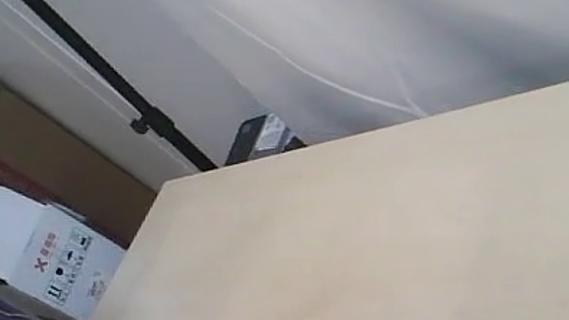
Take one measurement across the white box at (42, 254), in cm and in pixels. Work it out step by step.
Actual size: about 20.2 cm
Edges: (23, 292), (64, 213)
Size in the image = sqrt((64 - 23)^2 + (292 - 213)^2) = 89 px
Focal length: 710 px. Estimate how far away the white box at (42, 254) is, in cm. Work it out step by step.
Depth = focal length * actual size / size in the image = 710 * 20.2 / 89 = 161.1 cm
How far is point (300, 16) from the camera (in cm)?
71.2
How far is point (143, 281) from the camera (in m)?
0.890
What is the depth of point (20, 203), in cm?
158.1
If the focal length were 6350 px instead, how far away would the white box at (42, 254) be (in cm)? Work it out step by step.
Depth = focal length * actual size / size in the image = 6350 * 20.2 / 89 = 1441.2 cm
